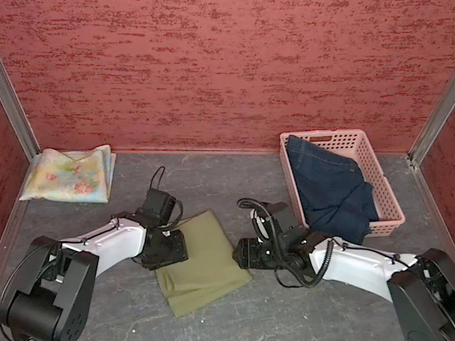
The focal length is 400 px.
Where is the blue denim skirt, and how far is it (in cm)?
(335, 189), 109.6 cm
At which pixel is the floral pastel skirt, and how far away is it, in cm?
(54, 175), 114.0 cm
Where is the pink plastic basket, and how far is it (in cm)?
(390, 215), 104.2 cm
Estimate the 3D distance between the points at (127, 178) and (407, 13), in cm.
83.3
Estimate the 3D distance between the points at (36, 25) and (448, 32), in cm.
99.2
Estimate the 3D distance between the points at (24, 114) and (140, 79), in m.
0.372
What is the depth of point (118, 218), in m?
0.709
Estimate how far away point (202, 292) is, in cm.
93.4
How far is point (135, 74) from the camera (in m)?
1.056
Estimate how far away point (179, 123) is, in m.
1.182
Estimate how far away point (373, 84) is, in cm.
108.3
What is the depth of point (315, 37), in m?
0.972
